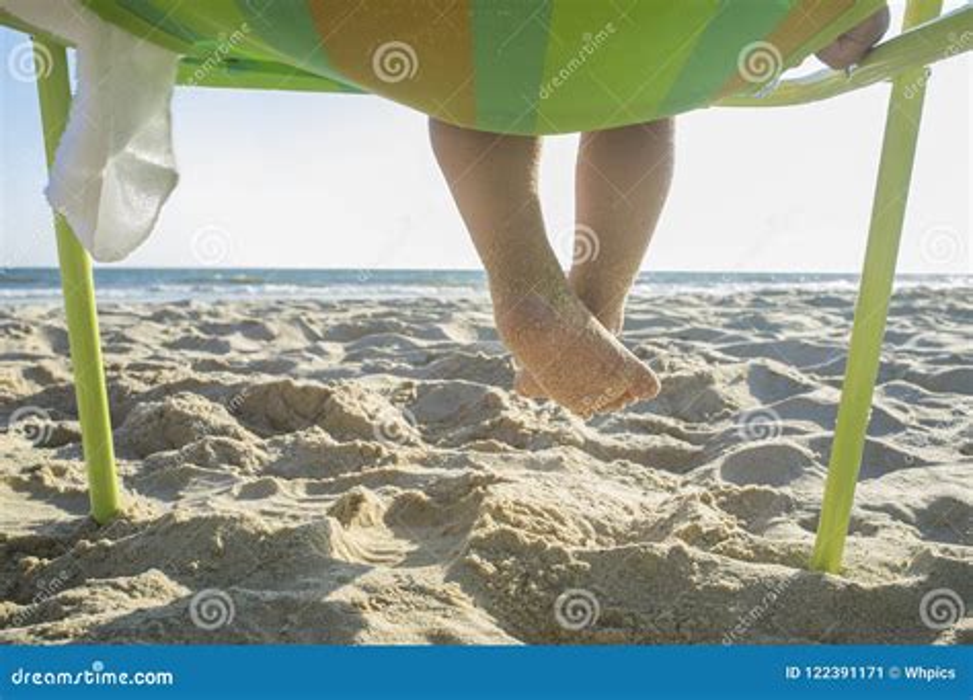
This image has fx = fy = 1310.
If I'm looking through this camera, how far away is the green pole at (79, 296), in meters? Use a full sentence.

From the viewpoint of this photo, the green pole at (79, 296) is 0.879 meters away.

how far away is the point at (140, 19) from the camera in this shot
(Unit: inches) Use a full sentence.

The point at (140, 19) lies at roughly 28.5 inches from the camera.

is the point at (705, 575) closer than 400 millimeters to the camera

no

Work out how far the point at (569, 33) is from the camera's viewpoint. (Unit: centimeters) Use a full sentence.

From the lens, the point at (569, 33) is about 68.0 centimeters away.

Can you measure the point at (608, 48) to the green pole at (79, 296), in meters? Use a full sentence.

The point at (608, 48) and the green pole at (79, 296) are 0.405 meters apart.

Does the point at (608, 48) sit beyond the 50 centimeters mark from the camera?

yes

